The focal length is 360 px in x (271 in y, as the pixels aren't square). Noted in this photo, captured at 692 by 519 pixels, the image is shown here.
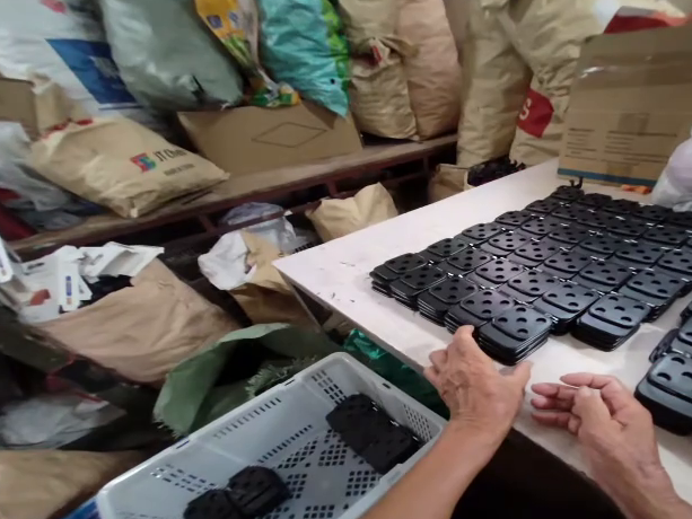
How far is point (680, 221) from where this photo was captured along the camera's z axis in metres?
0.527

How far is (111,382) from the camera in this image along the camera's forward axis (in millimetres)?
1227

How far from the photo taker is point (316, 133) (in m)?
1.647

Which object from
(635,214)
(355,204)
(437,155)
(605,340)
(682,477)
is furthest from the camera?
(437,155)

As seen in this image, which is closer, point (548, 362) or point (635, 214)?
point (548, 362)

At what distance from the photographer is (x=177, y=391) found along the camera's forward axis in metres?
0.820

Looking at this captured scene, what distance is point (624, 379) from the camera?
0.990ft

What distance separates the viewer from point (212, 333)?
1387mm

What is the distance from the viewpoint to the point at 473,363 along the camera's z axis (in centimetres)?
32.6

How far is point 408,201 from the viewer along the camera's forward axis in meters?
2.118

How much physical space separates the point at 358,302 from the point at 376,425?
1.065 feet

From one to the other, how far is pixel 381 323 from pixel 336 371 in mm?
242

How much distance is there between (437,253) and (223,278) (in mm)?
944

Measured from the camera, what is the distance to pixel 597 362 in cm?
33.8

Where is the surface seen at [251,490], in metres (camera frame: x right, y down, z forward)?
(-0.161, 0.519, 0.598)

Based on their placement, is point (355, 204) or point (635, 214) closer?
point (635, 214)

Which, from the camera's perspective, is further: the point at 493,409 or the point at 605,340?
the point at 605,340

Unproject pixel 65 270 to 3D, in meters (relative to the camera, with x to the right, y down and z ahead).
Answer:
(-0.704, 0.054, 1.184)

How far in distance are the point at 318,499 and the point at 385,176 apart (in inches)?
72.61

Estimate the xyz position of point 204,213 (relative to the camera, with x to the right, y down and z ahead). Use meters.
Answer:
(-0.428, -0.185, 1.368)

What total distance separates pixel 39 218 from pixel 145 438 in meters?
1.084

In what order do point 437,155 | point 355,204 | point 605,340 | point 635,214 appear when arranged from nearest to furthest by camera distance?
point 605,340, point 635,214, point 355,204, point 437,155

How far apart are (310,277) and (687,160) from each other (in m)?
0.718
